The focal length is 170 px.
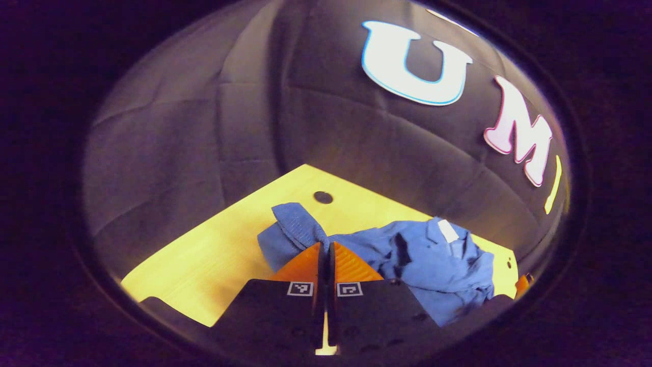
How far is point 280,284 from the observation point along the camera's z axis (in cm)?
7.4

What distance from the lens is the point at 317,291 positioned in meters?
0.071

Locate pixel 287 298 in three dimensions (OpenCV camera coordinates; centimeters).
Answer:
(-1.8, 6.1, 6.1)

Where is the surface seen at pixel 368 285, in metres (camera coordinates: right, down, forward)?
(0.024, 0.060, 0.073)

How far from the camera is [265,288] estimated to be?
67mm

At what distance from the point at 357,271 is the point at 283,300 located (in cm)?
5.6

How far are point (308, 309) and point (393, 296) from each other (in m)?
0.042

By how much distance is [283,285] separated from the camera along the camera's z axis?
2.88 inches

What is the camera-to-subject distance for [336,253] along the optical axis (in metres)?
0.126

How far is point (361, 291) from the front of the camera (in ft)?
0.220

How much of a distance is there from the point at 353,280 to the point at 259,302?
0.058 meters

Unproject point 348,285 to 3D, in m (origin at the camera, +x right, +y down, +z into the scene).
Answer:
(0.013, 0.061, 0.074)

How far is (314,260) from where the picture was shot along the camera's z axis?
0.112 m

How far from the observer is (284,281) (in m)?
0.083

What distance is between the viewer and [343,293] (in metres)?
0.067
